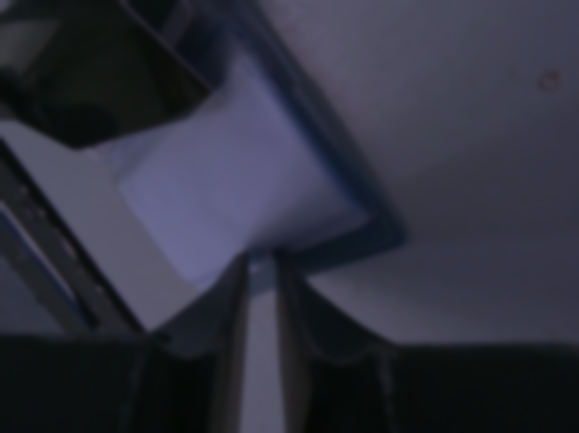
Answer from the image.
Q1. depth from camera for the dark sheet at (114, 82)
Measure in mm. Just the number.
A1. 118

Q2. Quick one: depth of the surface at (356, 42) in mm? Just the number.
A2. 100

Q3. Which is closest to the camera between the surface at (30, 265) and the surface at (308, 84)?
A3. surface at (308, 84)

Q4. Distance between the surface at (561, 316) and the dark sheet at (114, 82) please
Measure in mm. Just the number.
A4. 149

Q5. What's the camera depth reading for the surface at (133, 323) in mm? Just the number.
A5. 262

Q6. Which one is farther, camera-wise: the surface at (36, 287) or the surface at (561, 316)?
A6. surface at (36, 287)

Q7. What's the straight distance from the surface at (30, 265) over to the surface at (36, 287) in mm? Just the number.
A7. 33

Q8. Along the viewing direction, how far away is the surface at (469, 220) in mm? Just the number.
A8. 111

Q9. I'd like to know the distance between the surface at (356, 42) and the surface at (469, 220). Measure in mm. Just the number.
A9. 57

